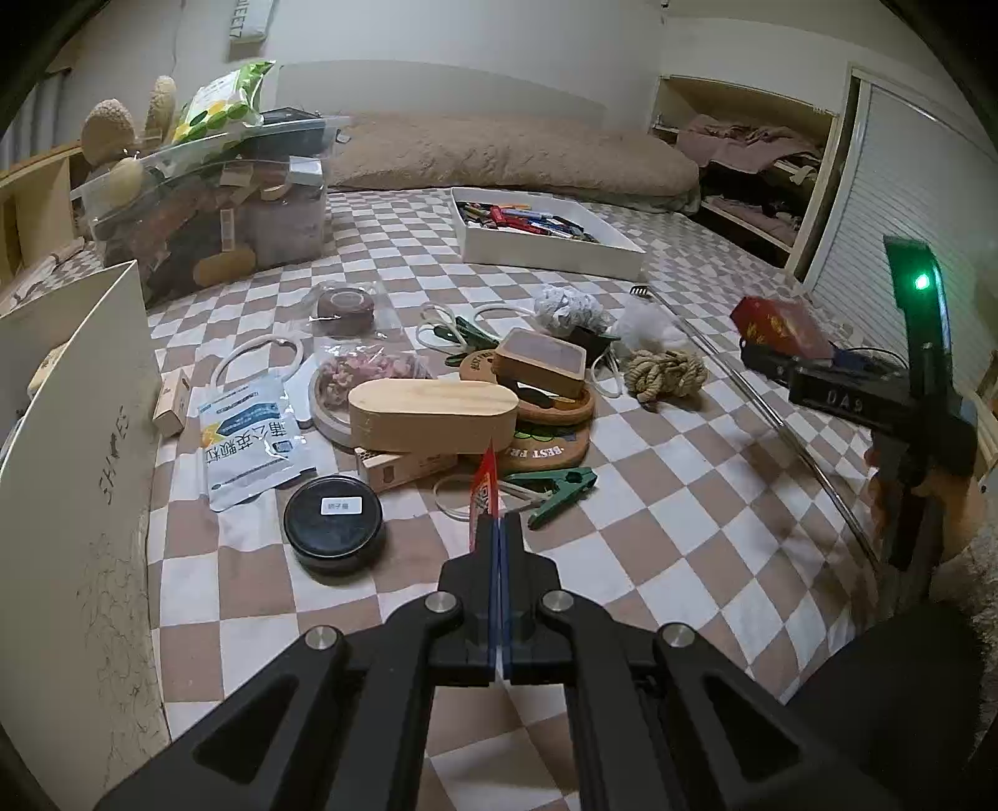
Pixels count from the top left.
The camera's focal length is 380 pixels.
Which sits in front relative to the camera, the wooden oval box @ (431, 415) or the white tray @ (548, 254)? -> the wooden oval box
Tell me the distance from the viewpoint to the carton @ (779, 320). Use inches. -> 7.7 in
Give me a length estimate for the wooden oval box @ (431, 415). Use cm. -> 8.6 cm
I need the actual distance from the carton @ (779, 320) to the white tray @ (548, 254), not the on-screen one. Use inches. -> 13.6 in
